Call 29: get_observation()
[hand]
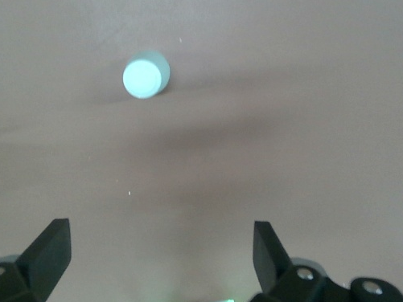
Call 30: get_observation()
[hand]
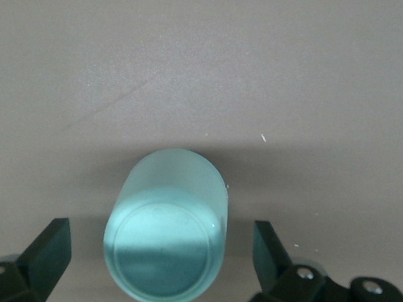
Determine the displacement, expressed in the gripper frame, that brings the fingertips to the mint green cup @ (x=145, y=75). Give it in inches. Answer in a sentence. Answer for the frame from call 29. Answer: I'd say 1.8in to the left, 3.3in up and 11.8in forward.
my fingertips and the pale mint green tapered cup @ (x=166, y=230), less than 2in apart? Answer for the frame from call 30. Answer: yes
